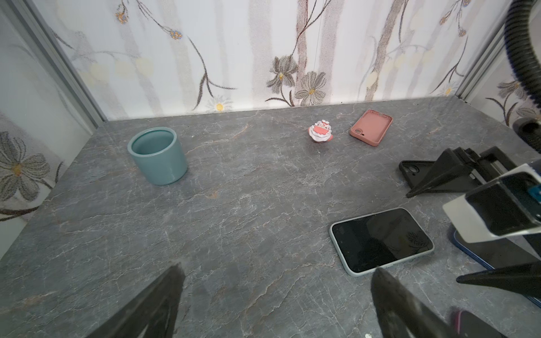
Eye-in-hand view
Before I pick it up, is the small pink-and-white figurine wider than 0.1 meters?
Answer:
nope
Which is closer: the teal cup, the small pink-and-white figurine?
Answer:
the teal cup
